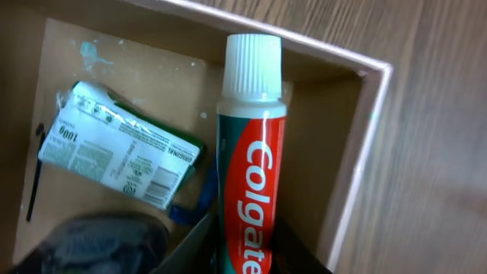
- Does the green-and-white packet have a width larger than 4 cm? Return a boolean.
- true
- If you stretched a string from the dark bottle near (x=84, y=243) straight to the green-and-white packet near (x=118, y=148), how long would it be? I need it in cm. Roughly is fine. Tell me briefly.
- Roughly 6 cm in a straight line.
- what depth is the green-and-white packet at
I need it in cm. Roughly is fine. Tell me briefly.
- Looks like 15 cm.
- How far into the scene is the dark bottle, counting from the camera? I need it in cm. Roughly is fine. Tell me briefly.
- 14 cm, roughly.
